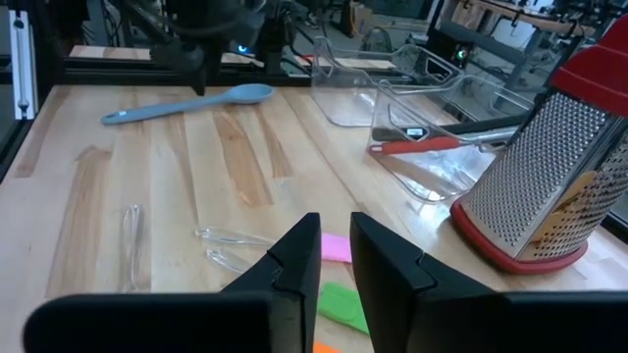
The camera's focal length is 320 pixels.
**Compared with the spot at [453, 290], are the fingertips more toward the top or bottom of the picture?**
top

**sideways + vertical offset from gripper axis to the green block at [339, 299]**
1.3 cm to the right, then 15.1 cm down

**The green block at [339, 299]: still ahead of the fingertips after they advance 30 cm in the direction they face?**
no

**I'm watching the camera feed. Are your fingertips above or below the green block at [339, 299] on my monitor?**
above

